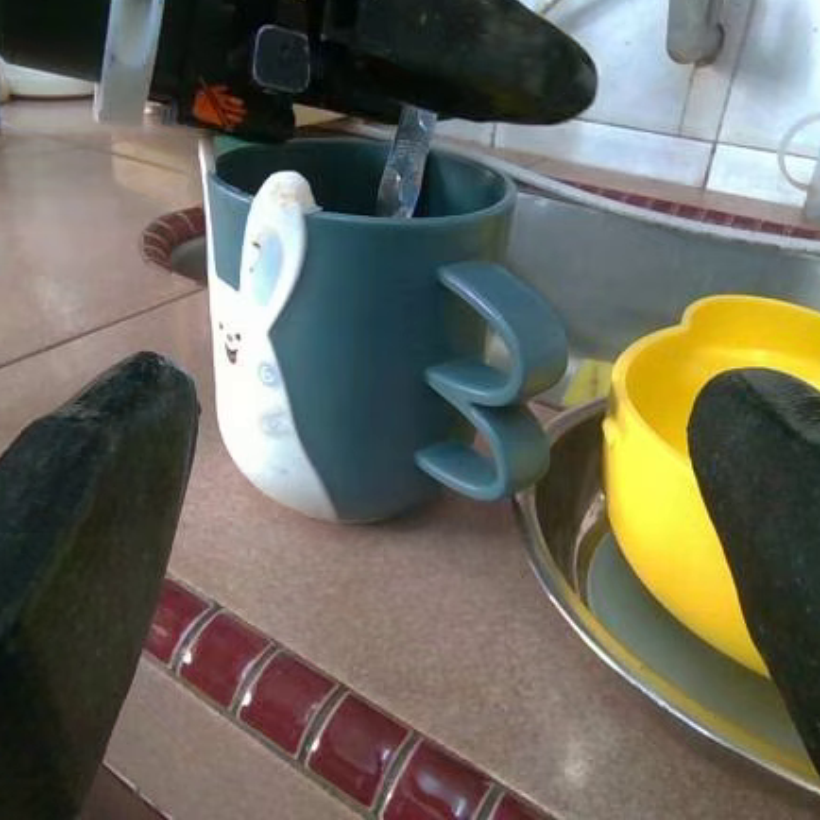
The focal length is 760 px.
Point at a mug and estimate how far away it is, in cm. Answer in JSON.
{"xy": [356, 384], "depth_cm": 17.9}
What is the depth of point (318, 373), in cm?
17.9
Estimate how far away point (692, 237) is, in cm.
54.3
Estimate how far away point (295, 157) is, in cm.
21.1
